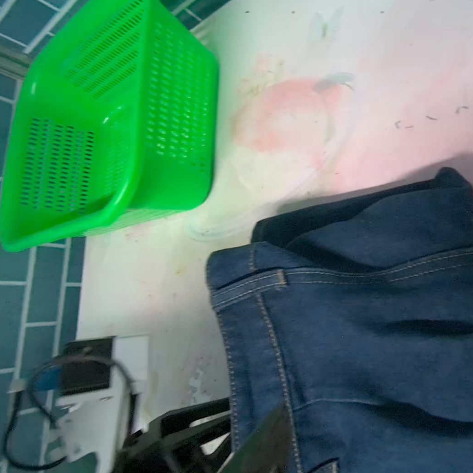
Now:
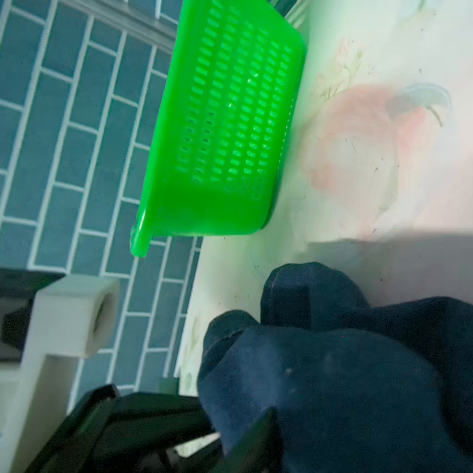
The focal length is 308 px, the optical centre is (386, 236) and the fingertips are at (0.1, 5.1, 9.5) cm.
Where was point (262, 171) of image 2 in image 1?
[204, 151]
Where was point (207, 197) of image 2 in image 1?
[169, 169]
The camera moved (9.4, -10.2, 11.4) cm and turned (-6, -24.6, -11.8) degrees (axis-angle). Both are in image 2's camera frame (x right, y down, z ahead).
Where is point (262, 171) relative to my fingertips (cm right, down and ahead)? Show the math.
In image 1: (204, 151)
Lens distortion: small
With the camera's turn undone = (204, 151) rotated by (6, 24.6, 11.8) degrees = (371, 109)
Parallax in x = 371 - 262 = 109 px
Pixels from centre = 371 - 386 = -15 px
Depth = (focal length × move right - pixels from centre × move ahead) / parallax = (308 × 9.4 - (-15) × 11.4) / 109 = (2895.2 - (-171)) / 109 = 3066.2 / 109 = 28.1 cm
Right of the camera ≈ -11.4 cm
Down from the camera ≈ -5.6 cm
From the fingertips = (right, down, depth) - fingertips = (-11.4, -5.6, 28.1) - (0.1, 5.1, 9.5) = (-11.5, -10.7, 18.6) cm
Between the fingers? no
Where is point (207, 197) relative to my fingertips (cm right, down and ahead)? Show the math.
In image 1: (169, 169)
Lens distortion: small
With the camera's turn undone = (169, 169) rotated by (6, 24.6, 11.8) degrees = (342, 123)
Parallax in x = 342 - 207 = 135 px
Pixels from centre = 342 - 386 = -44 px
Depth = (focal length × move right - pixels from centre × move ahead) / parallax = (308 × 9.4 - (-44) × 11.4) / 135 = (2895.2 - (-501.6)) / 135 = 3396.8 / 135 = 25.2 cm
Right of the camera ≈ -14.7 cm
Down from the camera ≈ -3.0 cm
From the fingertips = (right, down, depth) - fingertips = (-14.7, -3.0, 25.2) - (0.1, 5.1, 9.5) = (-14.8, -8.1, 15.7) cm
Between the fingers? no
